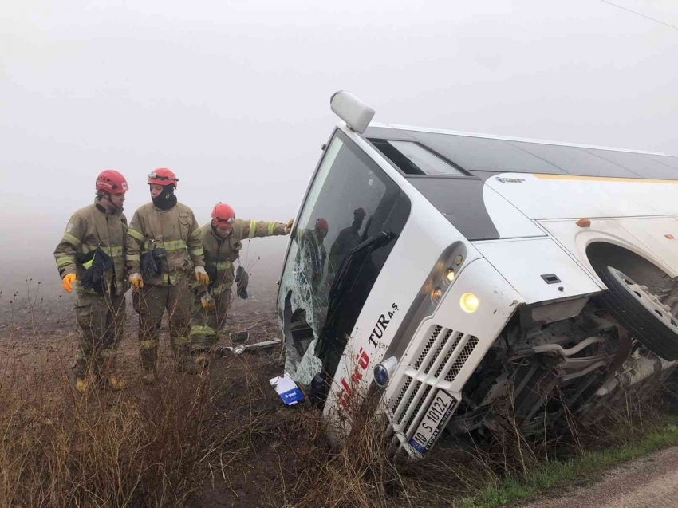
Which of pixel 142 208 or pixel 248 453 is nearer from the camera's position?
pixel 248 453

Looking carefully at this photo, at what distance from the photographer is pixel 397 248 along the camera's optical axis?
2.67 m

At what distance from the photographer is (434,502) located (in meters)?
2.40

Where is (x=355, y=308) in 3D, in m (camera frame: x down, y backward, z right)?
(0.34, -2.88, 0.10)

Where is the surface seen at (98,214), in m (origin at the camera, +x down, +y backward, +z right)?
(-0.37, -4.29, -2.22)

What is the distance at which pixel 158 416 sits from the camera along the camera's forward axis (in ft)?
8.05

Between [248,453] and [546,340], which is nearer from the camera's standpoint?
[546,340]

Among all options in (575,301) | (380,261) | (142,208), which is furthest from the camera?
(142,208)

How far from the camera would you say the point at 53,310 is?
6.82 meters

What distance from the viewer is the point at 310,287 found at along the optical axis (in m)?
3.46

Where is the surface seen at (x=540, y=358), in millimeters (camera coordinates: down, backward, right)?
(552, -2453, 1065)

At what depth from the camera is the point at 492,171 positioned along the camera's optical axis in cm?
337

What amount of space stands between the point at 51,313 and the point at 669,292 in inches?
286

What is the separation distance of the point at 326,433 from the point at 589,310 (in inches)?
68.9

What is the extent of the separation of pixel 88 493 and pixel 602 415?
2.99m

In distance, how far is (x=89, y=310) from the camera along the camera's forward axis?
4.20 meters

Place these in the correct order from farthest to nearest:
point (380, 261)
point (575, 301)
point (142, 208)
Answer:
point (142, 208) > point (380, 261) > point (575, 301)

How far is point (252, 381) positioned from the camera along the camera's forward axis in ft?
13.3

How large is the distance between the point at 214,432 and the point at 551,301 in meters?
2.26

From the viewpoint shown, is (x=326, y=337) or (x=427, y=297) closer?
(x=427, y=297)

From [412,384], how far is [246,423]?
1381 mm

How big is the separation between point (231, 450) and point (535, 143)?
13.0 feet

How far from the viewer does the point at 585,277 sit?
241 cm
